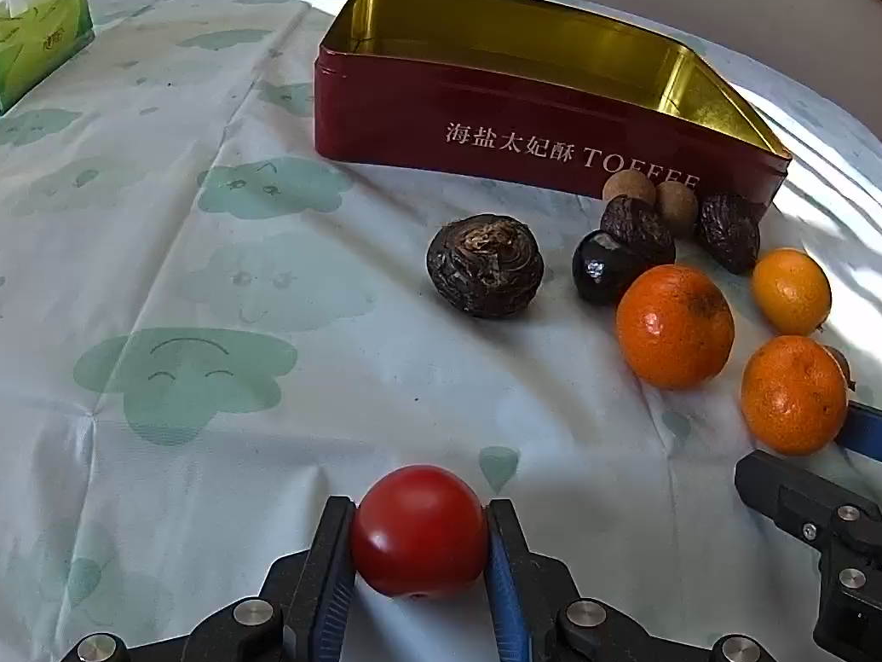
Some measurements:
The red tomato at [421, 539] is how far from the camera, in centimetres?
Depth: 10.0 centimetres.

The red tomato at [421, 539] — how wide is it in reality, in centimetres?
I'd say 2.8 centimetres.

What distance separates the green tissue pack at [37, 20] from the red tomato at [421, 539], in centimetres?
It comes to 44.1 centimetres.

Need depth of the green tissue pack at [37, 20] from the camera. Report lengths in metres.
Estimated at 0.246 metres.

